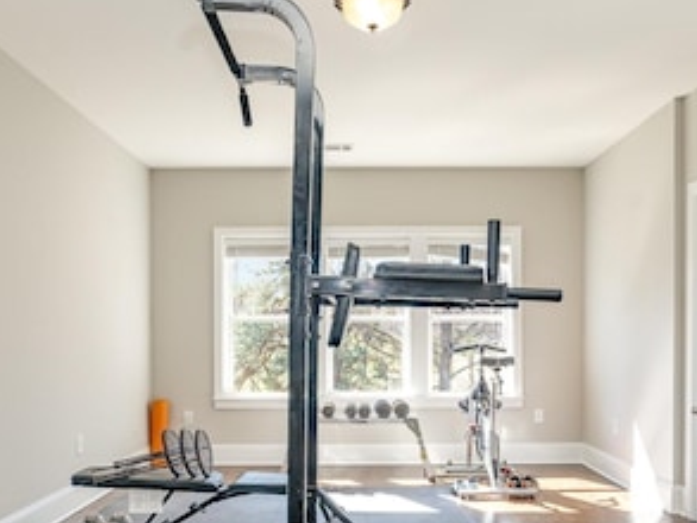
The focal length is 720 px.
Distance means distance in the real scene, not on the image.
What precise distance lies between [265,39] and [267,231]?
3.00 meters

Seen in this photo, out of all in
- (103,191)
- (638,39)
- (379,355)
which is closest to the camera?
(638,39)

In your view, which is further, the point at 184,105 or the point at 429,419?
the point at 429,419

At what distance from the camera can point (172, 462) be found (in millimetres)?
3108

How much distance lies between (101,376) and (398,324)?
105 inches

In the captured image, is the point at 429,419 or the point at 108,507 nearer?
the point at 108,507

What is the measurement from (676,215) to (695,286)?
1.66 feet

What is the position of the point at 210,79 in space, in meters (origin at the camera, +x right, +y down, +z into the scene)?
(-0.81, -1.06, 4.47)

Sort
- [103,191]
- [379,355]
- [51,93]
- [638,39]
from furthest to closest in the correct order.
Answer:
[379,355]
[103,191]
[51,93]
[638,39]

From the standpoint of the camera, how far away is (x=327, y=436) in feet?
21.4

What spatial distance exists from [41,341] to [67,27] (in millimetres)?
1802

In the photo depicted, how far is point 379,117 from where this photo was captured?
5234 mm

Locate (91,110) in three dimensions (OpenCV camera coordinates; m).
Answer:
(-1.74, -1.00, 5.10)

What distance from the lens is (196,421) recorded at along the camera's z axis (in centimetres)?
657

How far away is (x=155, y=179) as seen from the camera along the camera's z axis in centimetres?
681

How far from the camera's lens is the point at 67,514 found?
450cm

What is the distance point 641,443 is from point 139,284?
4.32 m

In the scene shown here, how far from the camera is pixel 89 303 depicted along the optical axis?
17.0 feet

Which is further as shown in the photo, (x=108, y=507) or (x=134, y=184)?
(x=134, y=184)

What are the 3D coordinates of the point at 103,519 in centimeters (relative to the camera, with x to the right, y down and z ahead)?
(-136, 144, 392)

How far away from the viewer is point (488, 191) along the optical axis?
6.70 m

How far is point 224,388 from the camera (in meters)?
6.62

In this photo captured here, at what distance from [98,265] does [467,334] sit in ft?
10.7
